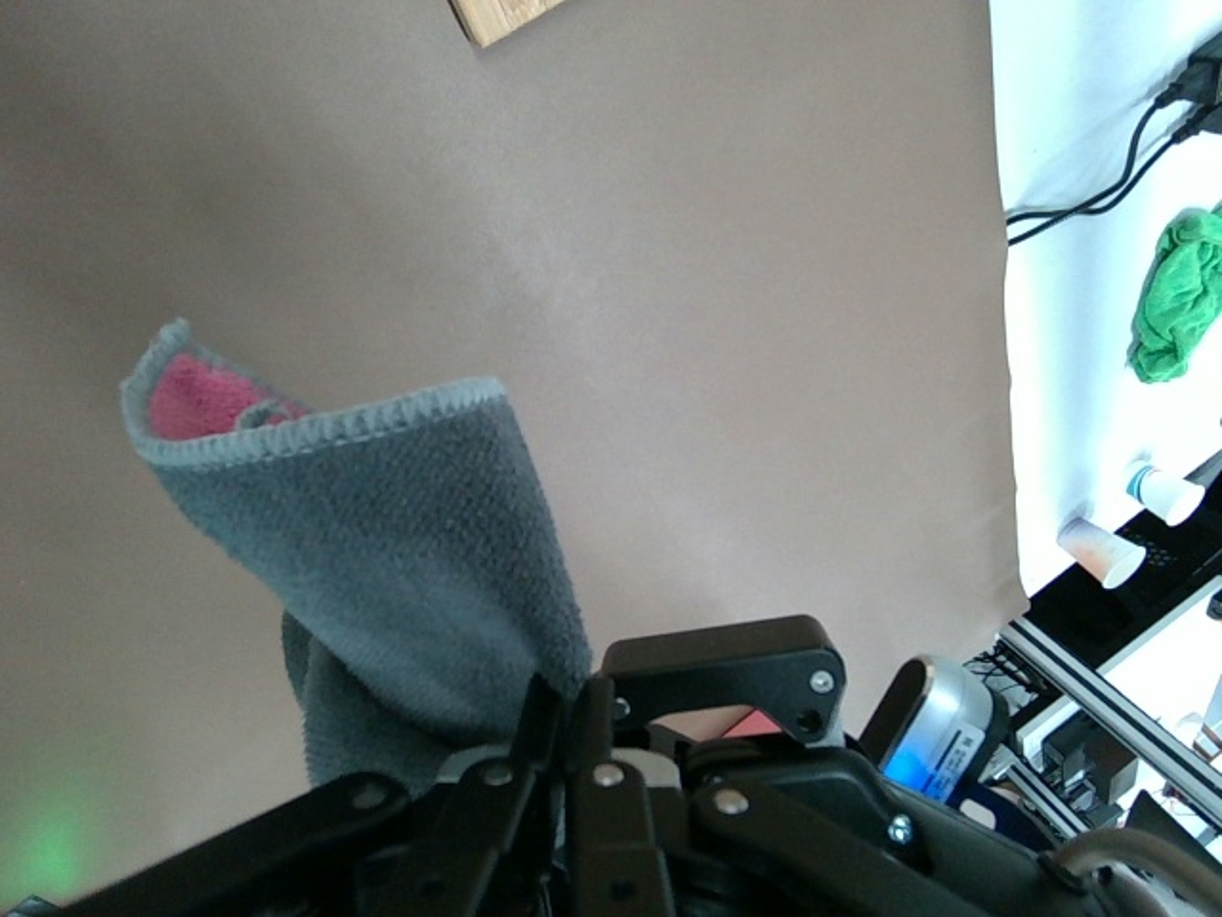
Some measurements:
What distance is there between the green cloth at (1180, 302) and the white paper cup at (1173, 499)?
approx. 325 millimetres
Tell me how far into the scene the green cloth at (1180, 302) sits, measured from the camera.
approx. 824 millimetres
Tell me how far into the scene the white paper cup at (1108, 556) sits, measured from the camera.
approx. 996 millimetres
